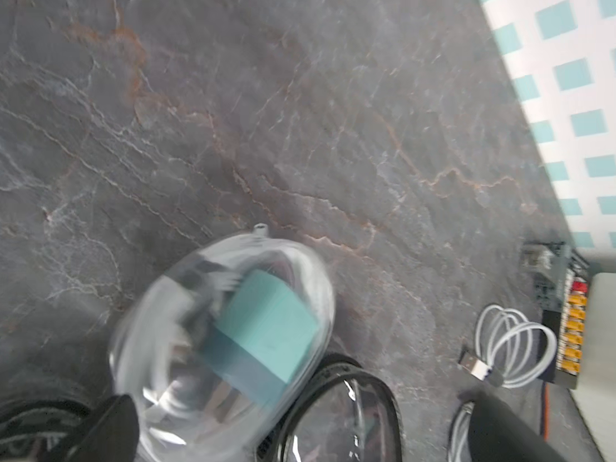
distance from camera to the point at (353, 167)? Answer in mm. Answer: 259 millimetres
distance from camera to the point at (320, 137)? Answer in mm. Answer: 240 millimetres
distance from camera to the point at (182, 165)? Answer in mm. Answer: 186 millimetres
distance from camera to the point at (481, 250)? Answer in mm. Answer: 360 millimetres
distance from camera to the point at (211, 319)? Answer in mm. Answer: 161 millimetres
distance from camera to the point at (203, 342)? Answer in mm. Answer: 160 millimetres
